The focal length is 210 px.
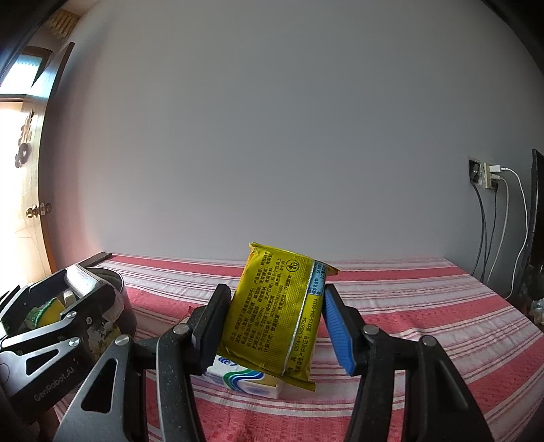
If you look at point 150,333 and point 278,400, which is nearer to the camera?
point 278,400

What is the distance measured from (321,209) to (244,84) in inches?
14.73

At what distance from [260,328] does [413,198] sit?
53.5cm

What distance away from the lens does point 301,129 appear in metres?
0.452

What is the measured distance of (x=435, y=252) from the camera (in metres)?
0.480

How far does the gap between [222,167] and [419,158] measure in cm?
51.1

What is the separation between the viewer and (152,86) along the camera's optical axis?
1.445 ft

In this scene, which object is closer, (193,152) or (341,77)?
(341,77)

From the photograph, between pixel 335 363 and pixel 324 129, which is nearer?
pixel 335 363

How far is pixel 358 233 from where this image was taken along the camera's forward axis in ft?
1.653

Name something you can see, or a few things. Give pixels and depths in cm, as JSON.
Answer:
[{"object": "yellow snack packet", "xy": [277, 309], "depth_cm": 10.2}]

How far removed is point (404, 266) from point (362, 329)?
0.506 m

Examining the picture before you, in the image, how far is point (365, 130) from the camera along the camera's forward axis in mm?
426

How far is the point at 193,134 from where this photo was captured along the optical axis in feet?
1.575

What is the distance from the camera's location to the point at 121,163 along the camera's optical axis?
51.9cm

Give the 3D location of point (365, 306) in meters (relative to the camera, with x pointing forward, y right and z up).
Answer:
(0.324, 0.160, -0.128)

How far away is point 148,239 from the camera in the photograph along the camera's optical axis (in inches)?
22.61

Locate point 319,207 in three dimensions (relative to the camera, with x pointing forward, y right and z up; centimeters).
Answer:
(50.0, 11.2, 6.1)
